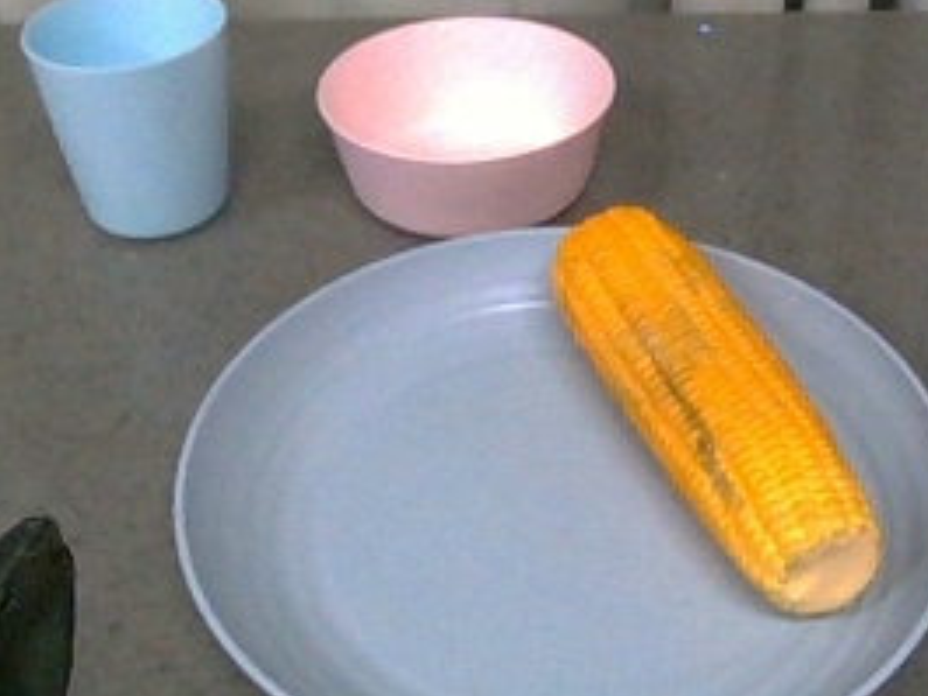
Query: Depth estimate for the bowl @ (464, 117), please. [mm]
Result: 609 mm or so.
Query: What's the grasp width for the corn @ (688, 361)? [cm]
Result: 4.6 cm
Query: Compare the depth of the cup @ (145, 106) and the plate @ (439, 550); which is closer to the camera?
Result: The plate.
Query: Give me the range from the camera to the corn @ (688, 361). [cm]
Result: That's 40.9 cm.
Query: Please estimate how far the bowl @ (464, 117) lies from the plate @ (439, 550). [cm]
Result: About 24.6 cm.
